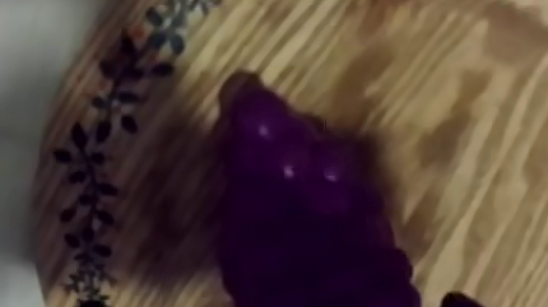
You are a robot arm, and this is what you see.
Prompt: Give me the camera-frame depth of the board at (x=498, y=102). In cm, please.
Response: 19 cm

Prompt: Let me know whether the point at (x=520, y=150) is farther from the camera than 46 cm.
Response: no

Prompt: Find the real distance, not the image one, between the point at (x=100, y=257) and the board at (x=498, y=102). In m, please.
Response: 0.18 m

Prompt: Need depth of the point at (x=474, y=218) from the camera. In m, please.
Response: 0.20 m

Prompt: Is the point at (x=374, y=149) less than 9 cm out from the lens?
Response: no

